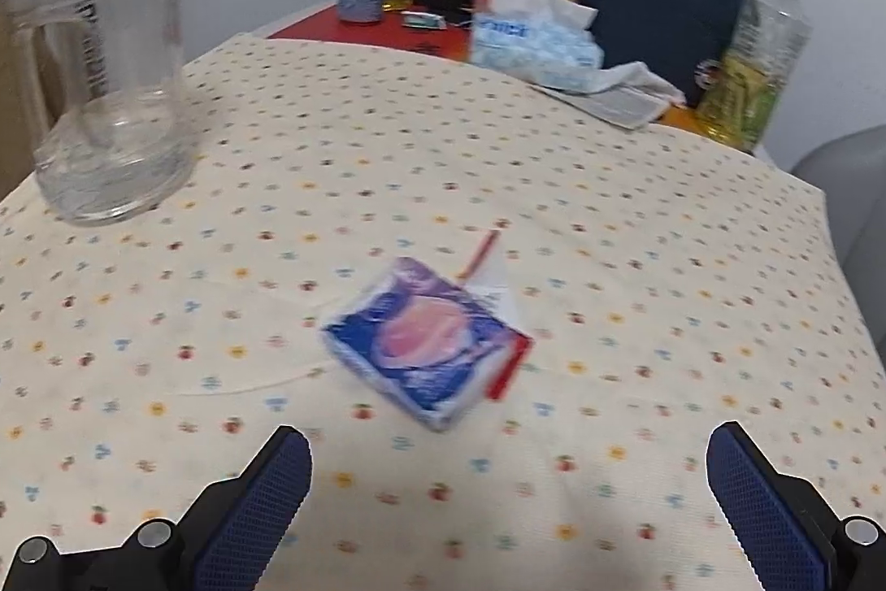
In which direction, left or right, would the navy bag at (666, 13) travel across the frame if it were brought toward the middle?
Left

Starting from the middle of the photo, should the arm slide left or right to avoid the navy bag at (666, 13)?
Left

